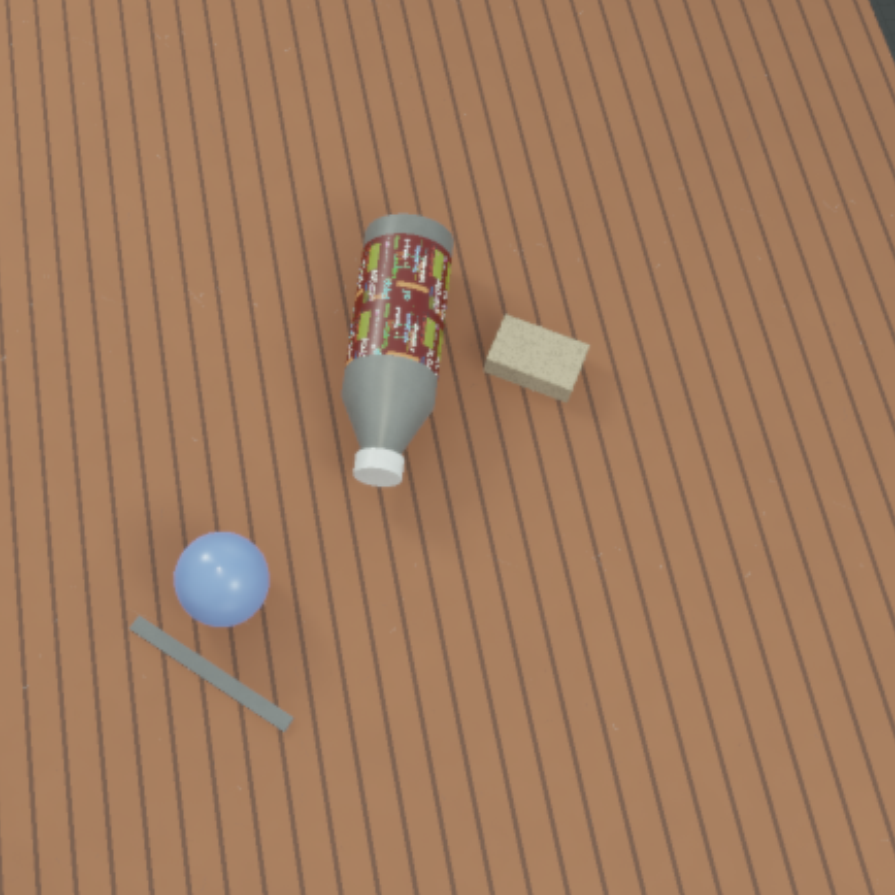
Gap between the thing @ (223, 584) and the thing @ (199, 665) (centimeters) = 2.0
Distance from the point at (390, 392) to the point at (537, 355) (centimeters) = 11.2
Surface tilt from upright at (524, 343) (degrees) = 90
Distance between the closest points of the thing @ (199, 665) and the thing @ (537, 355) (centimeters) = 25.9
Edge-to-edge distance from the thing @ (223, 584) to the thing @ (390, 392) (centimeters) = 7.6
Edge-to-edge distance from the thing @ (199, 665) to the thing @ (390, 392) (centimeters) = 14.3
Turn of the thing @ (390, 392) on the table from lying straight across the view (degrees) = 84
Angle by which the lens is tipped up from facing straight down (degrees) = 24
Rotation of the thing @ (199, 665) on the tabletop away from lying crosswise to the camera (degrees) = 31
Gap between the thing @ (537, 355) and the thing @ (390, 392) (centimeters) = 3.1
